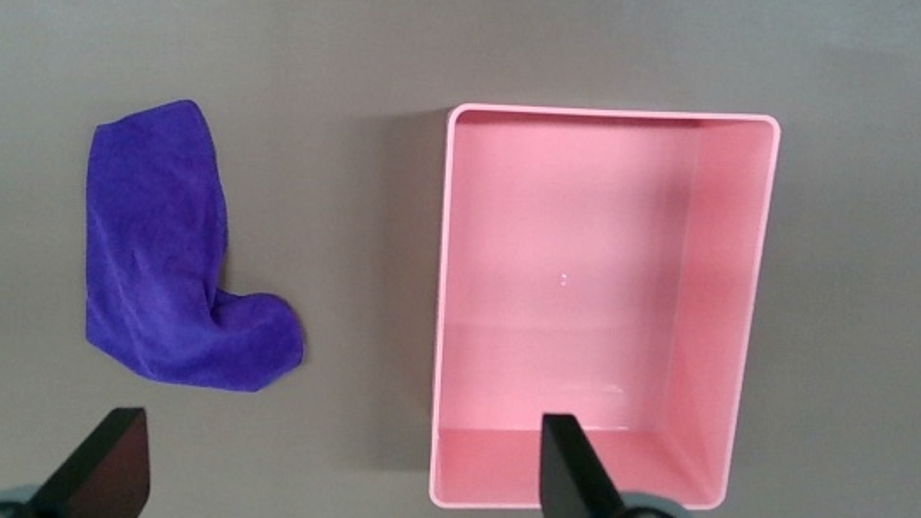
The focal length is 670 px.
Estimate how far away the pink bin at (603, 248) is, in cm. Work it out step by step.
Real span ≈ 25.0 cm
Edge pixels: (439, 304), (750, 317)
Apparent span = √((750 − 439)² + (317 − 304)²) = 311 px
Distance = focal length × real span / apparent span = 670 × 25.0 / 311 = 53.9 cm
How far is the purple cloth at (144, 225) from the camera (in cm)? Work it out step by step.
Real span ≈ 25.4 cm
Edge pixels: (98, 126), (220, 388)
Apparent span = √((220 − 98)² + (388 − 126)²) = 289 px
Distance = focal length × real span / apparent span = 670 × 25.4 / 289 = 58.9 cm
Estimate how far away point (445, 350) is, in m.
0.61
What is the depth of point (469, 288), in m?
0.59
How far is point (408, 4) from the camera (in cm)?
54.9
